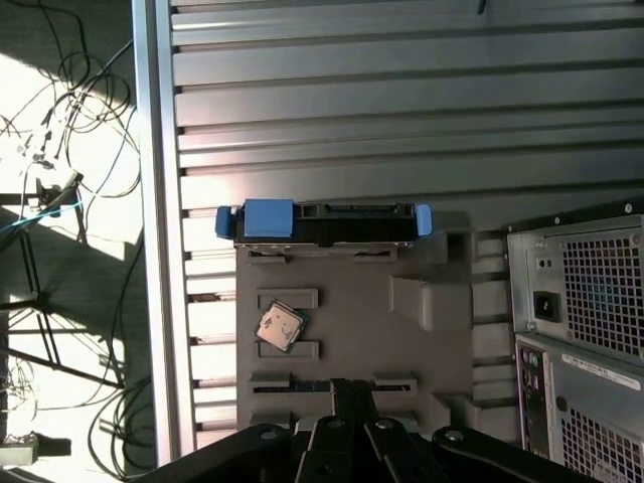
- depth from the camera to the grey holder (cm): 36.7
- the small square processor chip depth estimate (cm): 35.2
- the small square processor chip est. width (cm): 3.8
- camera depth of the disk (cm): 22.1
